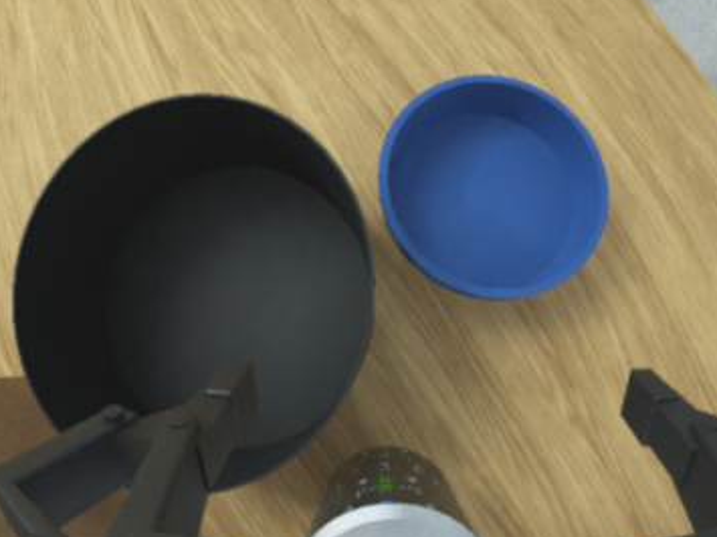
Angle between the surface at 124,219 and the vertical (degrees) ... 2
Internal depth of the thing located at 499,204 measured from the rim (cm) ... 3.2
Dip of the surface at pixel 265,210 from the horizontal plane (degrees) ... 0
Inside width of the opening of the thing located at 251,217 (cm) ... 16.7
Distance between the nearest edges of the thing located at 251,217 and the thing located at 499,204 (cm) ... 1.4
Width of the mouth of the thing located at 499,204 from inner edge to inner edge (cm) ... 11.7
